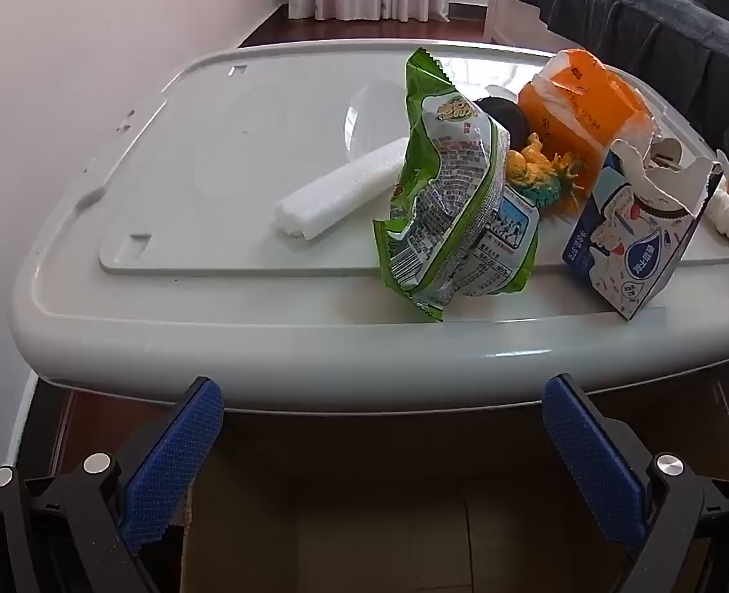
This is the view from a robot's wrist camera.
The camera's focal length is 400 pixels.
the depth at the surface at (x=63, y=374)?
0.173 m.

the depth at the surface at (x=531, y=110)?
0.246 m.

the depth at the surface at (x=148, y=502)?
0.066 m.

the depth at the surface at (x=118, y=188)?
0.262 m.

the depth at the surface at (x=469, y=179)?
0.157 m.

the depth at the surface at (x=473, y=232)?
0.159 m.

